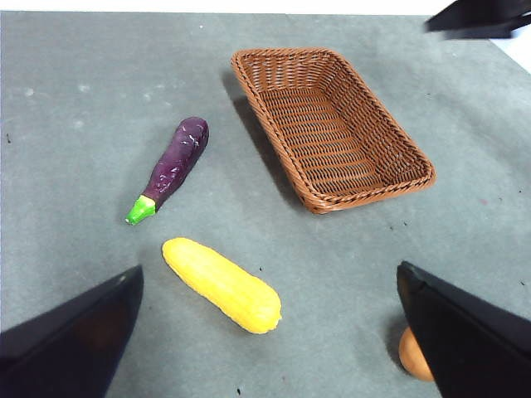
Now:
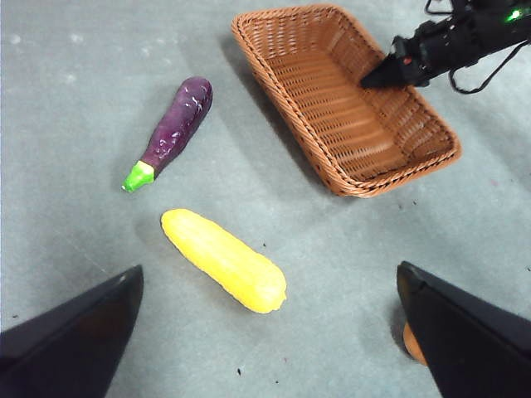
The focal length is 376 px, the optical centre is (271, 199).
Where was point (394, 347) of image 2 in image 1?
[390, 364]
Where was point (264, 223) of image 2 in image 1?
[260, 248]
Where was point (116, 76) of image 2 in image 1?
[120, 120]
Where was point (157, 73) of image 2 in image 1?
[158, 115]
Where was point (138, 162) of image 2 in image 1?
[141, 197]
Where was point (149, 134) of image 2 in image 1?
[151, 171]
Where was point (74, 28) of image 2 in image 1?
[81, 79]
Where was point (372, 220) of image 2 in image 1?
[364, 242]
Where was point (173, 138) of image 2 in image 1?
[173, 172]
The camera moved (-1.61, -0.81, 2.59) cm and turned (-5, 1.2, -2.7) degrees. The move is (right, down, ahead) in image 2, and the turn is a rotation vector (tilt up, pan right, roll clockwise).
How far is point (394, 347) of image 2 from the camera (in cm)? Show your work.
Match in image 1: (390, 364)
Lens distortion: small
With the camera's turn undone = (390, 364) rotated by (5, -1.2, 2.7) degrees = (371, 330)
Disparity in x = 371 - 394 = -23 px
Pixels from centre = 371 - 271 = 100 px
Depth = (focal length × move right - pixels from centre × move ahead) / disparity = (376 × (-1.61) - 100 × 2.59) / (-23) = (-605.36 - 259) / (-23) = -864.36 / (-23) = 37.6 cm
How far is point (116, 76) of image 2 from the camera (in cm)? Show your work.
Match in image 1: (120, 120)
Lens distortion: small
With the camera's turn undone = (120, 120) rotated by (5, -1.2, 2.7) degrees = (112, 77)
Disparity in x = 112 - 116 = -4 px, too small to triangulate
Depth by eye ≈ 45.6 cm
